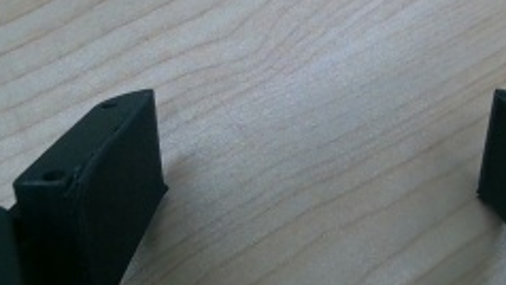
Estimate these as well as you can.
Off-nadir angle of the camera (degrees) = 24
